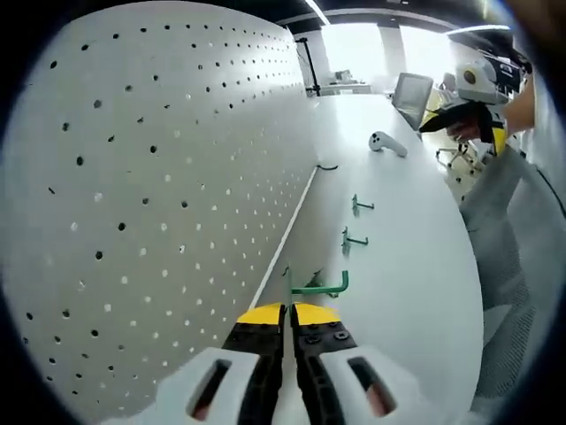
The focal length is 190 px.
Operator: From this vantage point, how far off is the pegboard near (159, 204)? A rough figure will do.
Robot: ~11 cm
Operator: From the camera, how far is the white controller near (387, 142)? A rough figure will do.
Robot: ~46 cm
Operator: Report the depth value at pixel (241, 127). A rough figure will do.
Robot: ~19 cm
Operator: Which has the larger depth value, pixel (354, 135) or the white table near (416, 266)?
Robot: Pixel (354, 135)
